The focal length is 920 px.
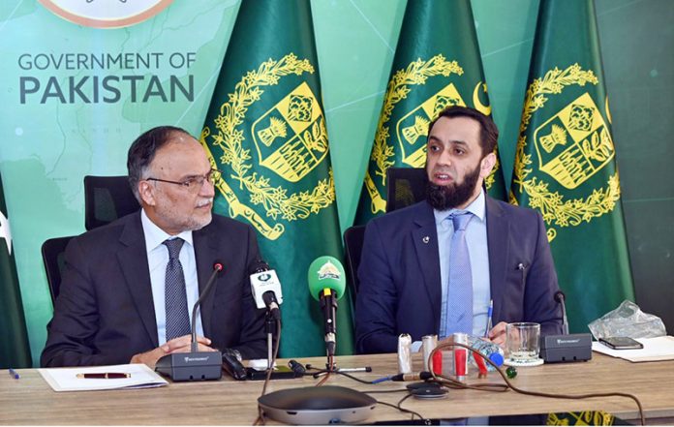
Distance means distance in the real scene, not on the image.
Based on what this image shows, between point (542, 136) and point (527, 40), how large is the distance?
2.45ft

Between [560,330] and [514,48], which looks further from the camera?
[514,48]

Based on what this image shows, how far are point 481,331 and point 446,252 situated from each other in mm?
359

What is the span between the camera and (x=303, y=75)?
4.84 metres

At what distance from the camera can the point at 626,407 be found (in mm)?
2432

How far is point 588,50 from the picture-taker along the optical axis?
499cm

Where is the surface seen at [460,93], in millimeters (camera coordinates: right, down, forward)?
(674, -655, 5008)

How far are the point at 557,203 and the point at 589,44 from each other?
0.89m

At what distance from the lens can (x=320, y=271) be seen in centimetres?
272

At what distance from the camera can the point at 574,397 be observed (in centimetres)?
249

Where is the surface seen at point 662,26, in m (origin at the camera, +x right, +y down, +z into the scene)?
(1.94, -1.12, 5.48)

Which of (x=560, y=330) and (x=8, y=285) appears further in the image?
(x=8, y=285)

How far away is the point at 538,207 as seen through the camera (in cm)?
501

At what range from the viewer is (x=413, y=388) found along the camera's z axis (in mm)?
2570

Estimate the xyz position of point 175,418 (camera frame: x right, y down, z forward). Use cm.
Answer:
(-40, 52, 230)

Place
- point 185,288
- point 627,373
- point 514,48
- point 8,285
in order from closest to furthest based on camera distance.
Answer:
point 627,373 → point 185,288 → point 8,285 → point 514,48

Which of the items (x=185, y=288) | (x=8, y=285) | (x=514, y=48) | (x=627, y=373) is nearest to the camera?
(x=627, y=373)

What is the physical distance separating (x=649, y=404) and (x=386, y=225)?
1.59m

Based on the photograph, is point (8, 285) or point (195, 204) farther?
point (8, 285)

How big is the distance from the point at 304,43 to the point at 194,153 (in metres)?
1.41

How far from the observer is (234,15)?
5113mm

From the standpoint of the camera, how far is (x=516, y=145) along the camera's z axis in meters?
5.37

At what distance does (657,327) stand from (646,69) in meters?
2.29
